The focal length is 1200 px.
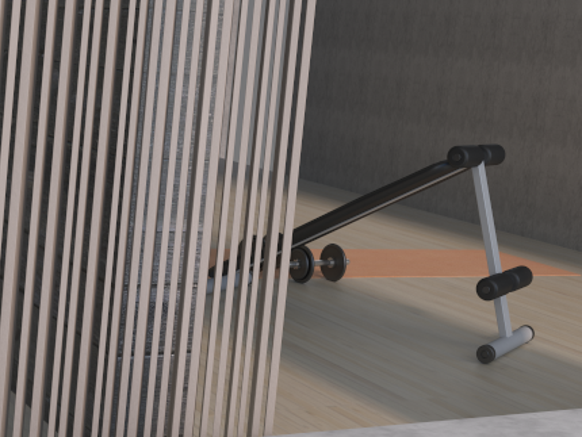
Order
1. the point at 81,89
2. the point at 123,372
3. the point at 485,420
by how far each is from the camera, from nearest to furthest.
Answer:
1. the point at 81,89
2. the point at 123,372
3. the point at 485,420

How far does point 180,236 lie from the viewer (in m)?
2.22

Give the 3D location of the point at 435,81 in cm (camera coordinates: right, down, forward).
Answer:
(104, -99, 863)

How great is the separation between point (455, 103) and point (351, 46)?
4.66 ft

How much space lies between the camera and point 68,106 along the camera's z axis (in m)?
2.10

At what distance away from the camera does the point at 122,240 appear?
7.08ft

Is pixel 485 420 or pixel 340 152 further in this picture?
pixel 340 152

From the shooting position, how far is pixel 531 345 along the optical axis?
462 centimetres

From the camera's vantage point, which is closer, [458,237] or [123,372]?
[123,372]

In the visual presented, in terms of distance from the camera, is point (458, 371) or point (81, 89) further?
point (458, 371)

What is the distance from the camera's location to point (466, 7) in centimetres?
834

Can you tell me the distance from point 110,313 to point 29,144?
2.61ft

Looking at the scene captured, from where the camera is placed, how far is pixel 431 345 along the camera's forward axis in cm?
445

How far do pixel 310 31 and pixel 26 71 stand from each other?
0.57m

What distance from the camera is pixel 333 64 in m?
9.76

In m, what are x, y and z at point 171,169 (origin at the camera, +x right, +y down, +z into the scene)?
(-0.22, -0.09, 2.18)

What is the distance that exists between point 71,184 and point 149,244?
0.19 metres

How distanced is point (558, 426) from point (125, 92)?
48.0 inches

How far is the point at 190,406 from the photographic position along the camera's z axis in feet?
7.51

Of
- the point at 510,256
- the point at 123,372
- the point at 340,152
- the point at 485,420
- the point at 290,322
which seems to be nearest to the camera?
the point at 123,372

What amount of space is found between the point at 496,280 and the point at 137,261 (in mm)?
2318

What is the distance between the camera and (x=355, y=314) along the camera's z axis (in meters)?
4.86

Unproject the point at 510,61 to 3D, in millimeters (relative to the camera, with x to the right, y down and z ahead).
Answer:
(1461, -1044, 7948)
